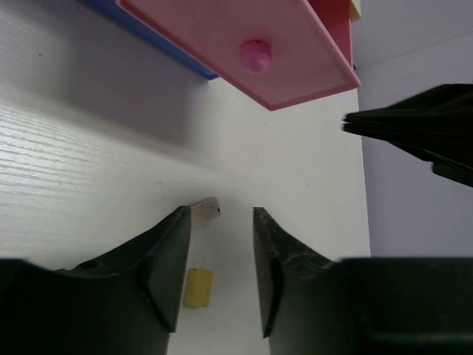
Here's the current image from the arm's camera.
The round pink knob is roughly 2 centimeters across.
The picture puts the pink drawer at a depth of 16 centimeters.
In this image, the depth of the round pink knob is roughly 17 centimeters.
